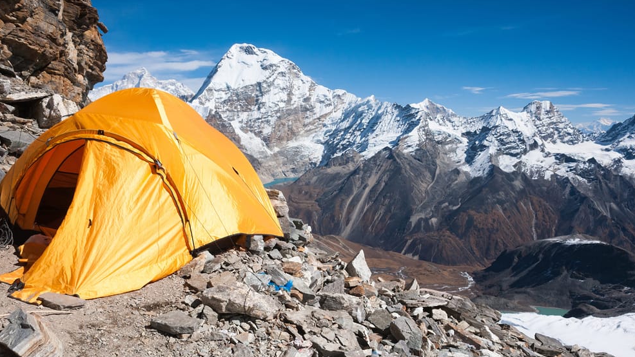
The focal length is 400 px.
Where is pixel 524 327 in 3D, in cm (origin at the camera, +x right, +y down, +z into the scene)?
(2887, 2083, 5505)

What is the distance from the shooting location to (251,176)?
548 inches

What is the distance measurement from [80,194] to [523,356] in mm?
13339

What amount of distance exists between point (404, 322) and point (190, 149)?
7099 mm

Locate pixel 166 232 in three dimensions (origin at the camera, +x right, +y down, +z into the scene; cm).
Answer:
(-364, 132, 975)

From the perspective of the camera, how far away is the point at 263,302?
25.7 feet

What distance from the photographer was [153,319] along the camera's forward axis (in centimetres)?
741

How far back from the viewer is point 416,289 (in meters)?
14.1

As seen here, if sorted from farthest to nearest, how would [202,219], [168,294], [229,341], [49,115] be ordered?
[49,115]
[202,219]
[168,294]
[229,341]

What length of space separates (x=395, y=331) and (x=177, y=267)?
526cm

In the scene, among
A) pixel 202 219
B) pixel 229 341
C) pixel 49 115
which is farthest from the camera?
pixel 49 115

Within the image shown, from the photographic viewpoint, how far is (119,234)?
9091 millimetres

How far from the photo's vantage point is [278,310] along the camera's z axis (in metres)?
8.21

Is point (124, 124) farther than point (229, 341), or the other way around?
point (124, 124)

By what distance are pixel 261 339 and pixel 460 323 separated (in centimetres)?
783

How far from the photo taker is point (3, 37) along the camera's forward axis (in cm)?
1914

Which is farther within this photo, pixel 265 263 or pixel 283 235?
pixel 283 235

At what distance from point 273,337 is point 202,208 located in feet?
14.0

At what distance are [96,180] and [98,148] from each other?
0.93 meters

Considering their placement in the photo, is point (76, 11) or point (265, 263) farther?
point (76, 11)

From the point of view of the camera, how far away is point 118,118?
34.9 feet

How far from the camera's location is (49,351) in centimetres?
598

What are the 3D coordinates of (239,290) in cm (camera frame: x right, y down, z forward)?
(-155, 222, 797)
